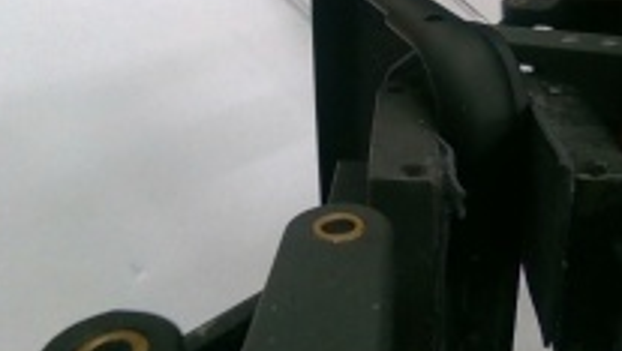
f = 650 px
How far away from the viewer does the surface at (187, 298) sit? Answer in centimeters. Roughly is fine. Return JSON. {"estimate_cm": 24}
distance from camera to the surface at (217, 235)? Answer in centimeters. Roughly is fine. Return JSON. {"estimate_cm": 26}
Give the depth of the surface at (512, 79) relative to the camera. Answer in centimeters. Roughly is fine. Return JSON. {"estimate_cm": 10}
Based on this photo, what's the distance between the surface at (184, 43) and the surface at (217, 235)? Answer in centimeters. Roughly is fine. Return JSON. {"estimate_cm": 11}
